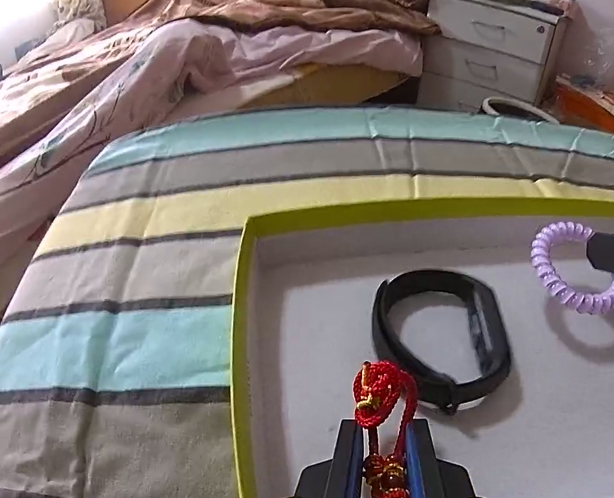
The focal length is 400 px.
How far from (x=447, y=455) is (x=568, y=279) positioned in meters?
0.125

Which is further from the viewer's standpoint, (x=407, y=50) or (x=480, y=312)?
(x=407, y=50)

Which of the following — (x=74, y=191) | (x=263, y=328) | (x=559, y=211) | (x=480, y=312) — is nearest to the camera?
(x=480, y=312)

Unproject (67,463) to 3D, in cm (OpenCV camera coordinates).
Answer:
(-10.5, 7.9, 12.6)

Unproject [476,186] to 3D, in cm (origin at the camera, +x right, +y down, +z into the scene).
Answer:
(11.2, -4.6, 25.2)

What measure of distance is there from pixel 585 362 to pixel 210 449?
0.167 meters

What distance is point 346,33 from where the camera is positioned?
915mm

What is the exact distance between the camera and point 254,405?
0.131m

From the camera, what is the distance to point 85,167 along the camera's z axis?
0.513m

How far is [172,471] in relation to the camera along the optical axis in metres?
0.126

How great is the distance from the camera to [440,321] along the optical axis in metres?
0.167

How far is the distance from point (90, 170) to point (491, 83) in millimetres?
1153

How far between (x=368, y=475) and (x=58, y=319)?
0.179m

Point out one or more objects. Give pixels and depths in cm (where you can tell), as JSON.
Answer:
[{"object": "striped cloth", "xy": [133, 329], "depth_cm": 17.8}, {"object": "black wristband", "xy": [443, 342], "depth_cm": 15.9}, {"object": "red cord bracelet", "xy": [385, 445]}, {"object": "shallow tray", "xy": [246, 368], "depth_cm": 13.5}, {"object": "purple spiral hair tie", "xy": [576, 277]}]

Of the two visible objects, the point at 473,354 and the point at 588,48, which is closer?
the point at 473,354

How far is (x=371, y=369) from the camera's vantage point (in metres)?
0.117

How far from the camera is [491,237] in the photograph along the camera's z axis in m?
0.197

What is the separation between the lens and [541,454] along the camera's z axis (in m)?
0.116
